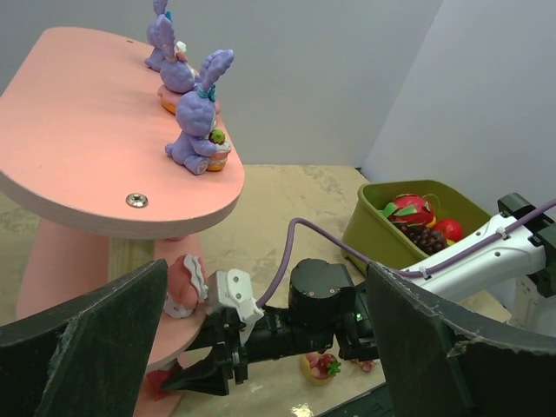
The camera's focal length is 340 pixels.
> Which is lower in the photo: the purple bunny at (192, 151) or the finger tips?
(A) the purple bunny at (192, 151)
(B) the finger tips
B
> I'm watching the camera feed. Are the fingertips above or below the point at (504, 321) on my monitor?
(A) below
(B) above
B
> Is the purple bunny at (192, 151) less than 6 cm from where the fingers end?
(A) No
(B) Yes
A
